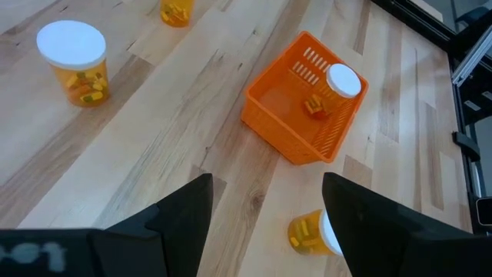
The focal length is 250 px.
find the forward offset of the white-capped pill bottle at (343, 81) from the fingertips along the tool axis
Answer:
0.201 m
How far sideways must you move the gripper to be aligned with the white-capped pill bottle at (343, 81)?
Answer:
0.101 m to the right
Vertically, in the tool's frame, how far is it from the tool tip's line to the white-capped pill bottle at (343, 81)?
Answer:
0.021 m up
